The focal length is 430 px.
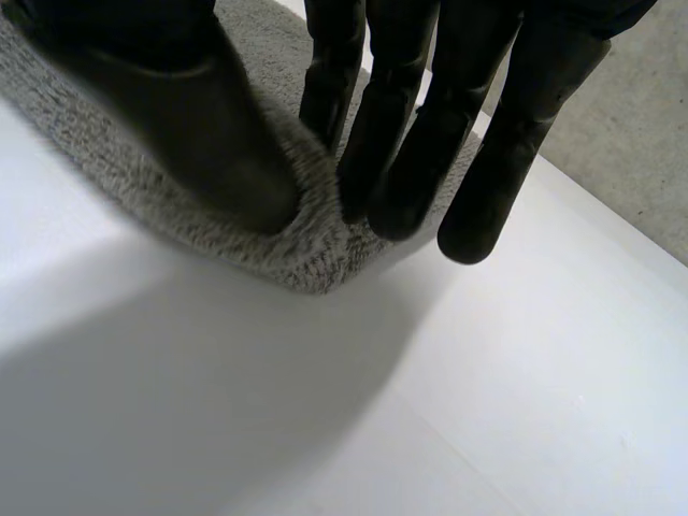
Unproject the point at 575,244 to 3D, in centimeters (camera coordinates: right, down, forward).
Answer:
(23.9, -1.0, 42.7)

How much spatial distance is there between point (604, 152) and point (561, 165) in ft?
0.170

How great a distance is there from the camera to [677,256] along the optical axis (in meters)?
0.538

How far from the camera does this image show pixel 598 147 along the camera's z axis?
1.793 ft

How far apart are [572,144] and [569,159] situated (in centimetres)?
2.0

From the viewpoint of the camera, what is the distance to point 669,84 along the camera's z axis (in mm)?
490

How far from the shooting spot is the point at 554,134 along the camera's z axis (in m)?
0.567

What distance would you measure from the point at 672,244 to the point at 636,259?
11.5 centimetres

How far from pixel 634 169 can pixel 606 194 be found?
0.139 ft

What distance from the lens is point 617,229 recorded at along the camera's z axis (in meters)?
0.513

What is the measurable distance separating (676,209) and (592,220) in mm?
125

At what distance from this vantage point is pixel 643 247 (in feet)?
1.662

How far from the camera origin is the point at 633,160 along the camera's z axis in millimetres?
531

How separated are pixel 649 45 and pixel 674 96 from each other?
0.215ft

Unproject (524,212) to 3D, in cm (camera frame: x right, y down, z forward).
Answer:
(18.6, -4.3, 42.8)

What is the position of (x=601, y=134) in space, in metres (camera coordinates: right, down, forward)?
(0.336, -0.154, 0.540)

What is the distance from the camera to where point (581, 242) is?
0.435 meters

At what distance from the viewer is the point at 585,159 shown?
0.558m
